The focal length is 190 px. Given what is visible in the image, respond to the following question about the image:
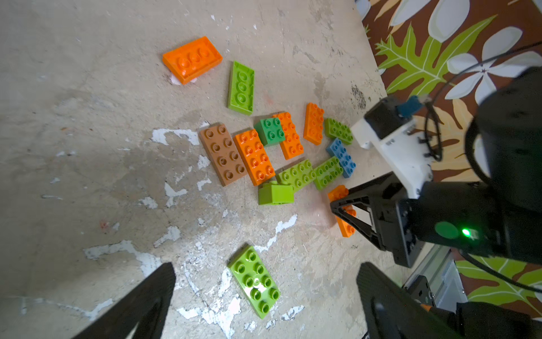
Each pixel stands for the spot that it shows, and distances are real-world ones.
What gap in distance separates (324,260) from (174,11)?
369mm

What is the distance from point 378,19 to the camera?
1.927 ft

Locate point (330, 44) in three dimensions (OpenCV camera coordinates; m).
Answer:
(0.139, -0.256, 0.426)

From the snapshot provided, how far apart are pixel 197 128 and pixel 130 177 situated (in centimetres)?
8.1

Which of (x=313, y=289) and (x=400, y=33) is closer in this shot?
(x=313, y=289)

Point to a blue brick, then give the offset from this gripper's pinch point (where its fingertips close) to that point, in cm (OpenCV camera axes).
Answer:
[342, 158], offset (13.0, -6.4, 24.1)

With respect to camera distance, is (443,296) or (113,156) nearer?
(113,156)

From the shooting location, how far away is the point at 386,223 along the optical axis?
186 millimetres

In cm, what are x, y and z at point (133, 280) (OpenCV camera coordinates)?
(-11.3, 9.0, 15.9)

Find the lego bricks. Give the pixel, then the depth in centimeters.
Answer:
(296, 173), 26.8 centimeters

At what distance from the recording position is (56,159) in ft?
0.49

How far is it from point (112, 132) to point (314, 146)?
0.871ft

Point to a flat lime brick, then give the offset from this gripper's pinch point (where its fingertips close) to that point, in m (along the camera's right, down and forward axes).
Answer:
[328, 173], offset (0.097, -0.040, 0.213)

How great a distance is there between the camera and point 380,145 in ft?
0.62

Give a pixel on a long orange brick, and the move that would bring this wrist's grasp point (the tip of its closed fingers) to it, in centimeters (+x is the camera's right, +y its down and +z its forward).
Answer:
[255,156], offset (-1.7, -6.2, 14.5)

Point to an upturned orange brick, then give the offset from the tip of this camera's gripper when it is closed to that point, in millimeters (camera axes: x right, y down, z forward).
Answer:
[192,58], offset (-89, -167, 125)

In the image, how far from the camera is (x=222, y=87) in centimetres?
24.9

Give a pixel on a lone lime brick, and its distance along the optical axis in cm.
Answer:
[255, 281], 20.3 cm

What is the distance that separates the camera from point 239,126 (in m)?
0.25

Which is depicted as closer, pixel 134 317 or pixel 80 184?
pixel 134 317

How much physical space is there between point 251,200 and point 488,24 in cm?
62.7

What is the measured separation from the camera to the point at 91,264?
0.15 meters

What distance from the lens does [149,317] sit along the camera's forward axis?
0.08 m
